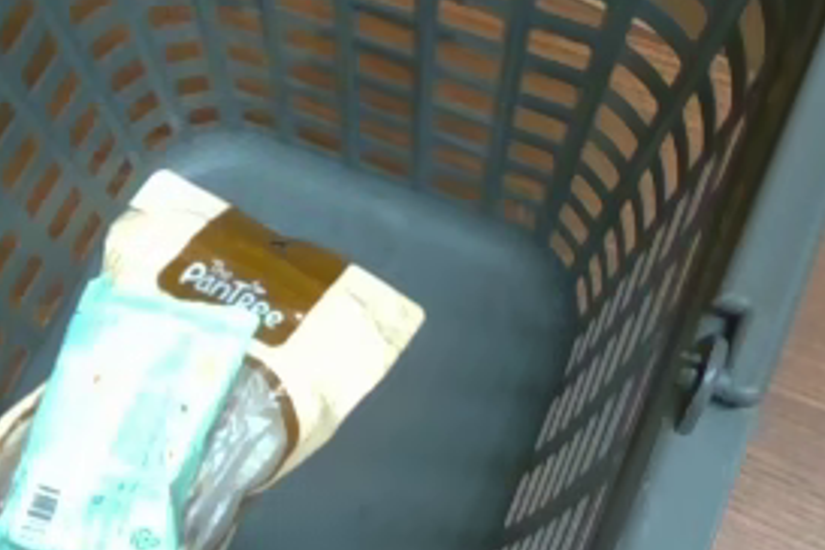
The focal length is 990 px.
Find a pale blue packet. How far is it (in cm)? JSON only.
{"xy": [155, 346], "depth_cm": 42.0}
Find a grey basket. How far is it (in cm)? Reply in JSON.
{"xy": [497, 37], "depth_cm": 35.9}
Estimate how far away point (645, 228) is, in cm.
34.9
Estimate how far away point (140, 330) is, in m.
0.424
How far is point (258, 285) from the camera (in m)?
0.457
